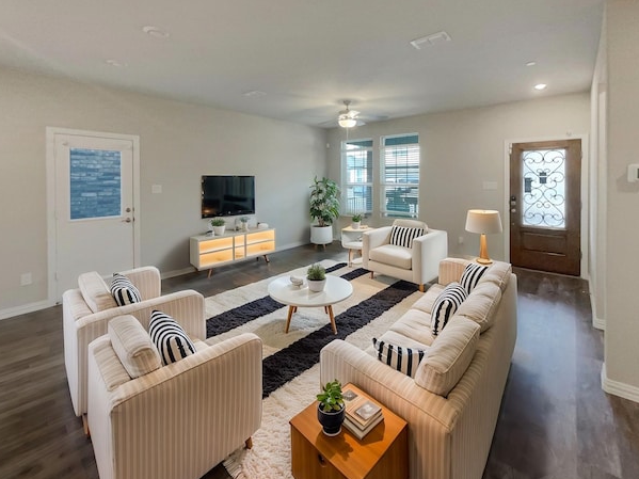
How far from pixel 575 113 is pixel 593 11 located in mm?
2678

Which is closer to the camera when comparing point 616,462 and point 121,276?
point 616,462

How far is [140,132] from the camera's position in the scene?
4.71m

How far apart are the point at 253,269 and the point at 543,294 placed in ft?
13.6

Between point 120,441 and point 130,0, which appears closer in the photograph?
point 120,441

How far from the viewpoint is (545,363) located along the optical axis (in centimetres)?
259

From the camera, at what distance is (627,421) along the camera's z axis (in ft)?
6.36

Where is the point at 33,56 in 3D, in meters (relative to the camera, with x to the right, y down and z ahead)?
(-2.75, -1.76, 3.28)

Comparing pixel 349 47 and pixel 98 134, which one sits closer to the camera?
pixel 349 47

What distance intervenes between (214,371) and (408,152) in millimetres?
5921

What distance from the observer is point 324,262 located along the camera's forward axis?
5.78 meters

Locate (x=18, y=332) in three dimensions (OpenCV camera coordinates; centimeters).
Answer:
(-295, 91, 330)

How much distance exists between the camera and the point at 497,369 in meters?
1.83

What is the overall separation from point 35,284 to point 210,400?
3691mm

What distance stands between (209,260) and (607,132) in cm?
485

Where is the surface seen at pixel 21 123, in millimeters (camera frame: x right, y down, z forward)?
(-3266, -1275, 3738)

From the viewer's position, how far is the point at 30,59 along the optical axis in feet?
11.0

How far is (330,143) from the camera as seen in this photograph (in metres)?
7.68

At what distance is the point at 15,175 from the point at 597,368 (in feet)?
19.3

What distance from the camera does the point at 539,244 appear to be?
5042mm

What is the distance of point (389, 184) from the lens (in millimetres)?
6862

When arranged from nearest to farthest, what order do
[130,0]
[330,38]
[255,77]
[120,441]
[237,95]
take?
[120,441], [130,0], [330,38], [255,77], [237,95]

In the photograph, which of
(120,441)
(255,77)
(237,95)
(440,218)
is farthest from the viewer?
(440,218)
